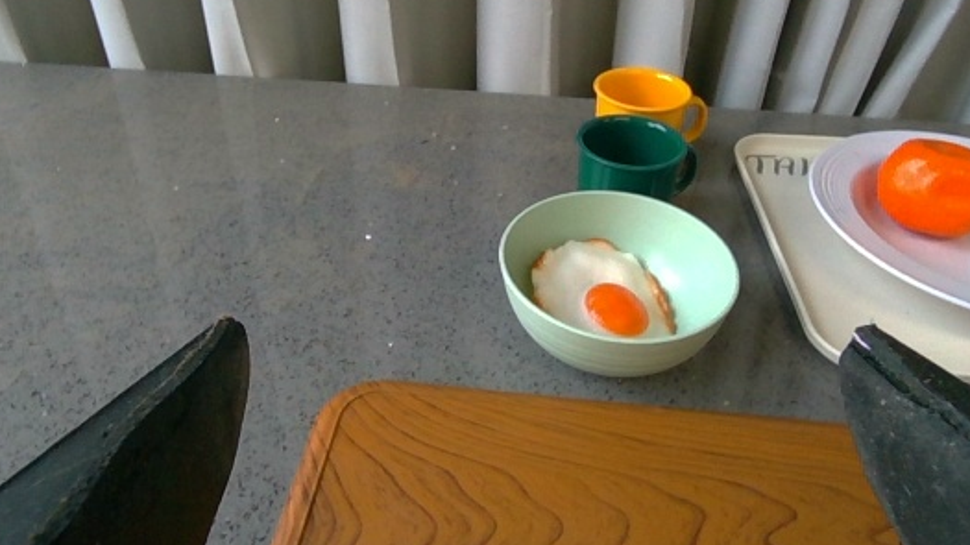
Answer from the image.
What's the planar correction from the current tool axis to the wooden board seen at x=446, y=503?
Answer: Move 0.02 m left and 0.21 m down.
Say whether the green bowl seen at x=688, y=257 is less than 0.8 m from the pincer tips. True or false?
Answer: True.
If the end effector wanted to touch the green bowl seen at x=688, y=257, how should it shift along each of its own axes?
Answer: Move 0.12 m right, 0.18 m down and 0.28 m forward.
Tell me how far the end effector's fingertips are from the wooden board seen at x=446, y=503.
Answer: About 0.25 m straight-line.
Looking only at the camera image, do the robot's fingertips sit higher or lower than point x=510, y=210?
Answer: In the camera image, the robot's fingertips appear lower than point x=510, y=210.
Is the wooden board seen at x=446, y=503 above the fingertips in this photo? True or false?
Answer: False.
